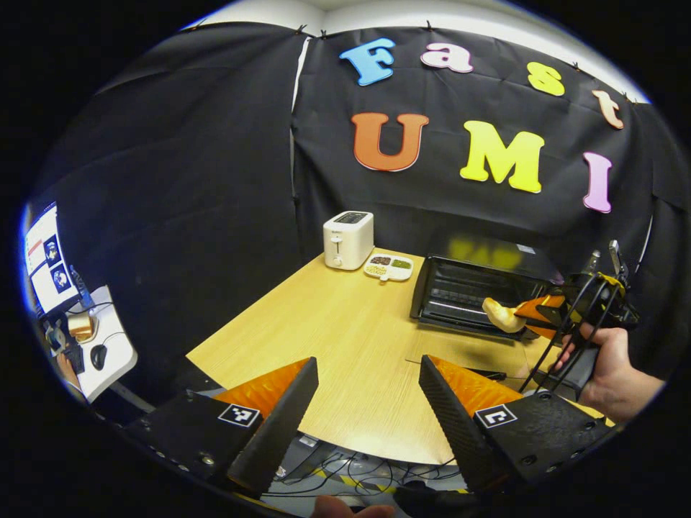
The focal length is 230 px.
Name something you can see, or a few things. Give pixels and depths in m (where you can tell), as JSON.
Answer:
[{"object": "black electric oven", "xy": [468, 284], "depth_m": 0.488}, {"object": "wooden table", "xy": [348, 337], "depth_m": 0.441}, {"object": "side desk", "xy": [108, 345]}, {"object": "white toaster", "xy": [348, 239], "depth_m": 0.642}, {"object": "small compartment tray", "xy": [389, 266], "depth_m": 0.685}]

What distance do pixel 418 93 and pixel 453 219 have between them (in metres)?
0.581

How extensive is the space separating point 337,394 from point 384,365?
0.355 feet

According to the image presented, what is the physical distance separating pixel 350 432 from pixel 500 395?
0.928 feet

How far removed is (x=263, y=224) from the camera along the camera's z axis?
0.857 metres

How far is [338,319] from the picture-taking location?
492 mm

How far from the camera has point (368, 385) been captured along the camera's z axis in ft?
1.085

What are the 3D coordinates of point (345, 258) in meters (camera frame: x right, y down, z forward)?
(0.001, -0.001, 0.672)

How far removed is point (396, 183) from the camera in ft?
2.620

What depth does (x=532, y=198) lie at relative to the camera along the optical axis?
0.591 m

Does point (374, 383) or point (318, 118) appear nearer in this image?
point (374, 383)

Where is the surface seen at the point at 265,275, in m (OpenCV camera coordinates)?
(-0.340, 0.079, 0.937)

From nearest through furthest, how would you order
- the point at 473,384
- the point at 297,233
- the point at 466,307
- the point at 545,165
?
the point at 473,384
the point at 466,307
the point at 545,165
the point at 297,233

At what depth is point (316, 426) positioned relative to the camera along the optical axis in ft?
0.834

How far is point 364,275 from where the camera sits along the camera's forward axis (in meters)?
0.669

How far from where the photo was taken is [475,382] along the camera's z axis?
0.091 meters

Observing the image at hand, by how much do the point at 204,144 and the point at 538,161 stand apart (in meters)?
1.126

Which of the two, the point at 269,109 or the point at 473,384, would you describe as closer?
the point at 473,384
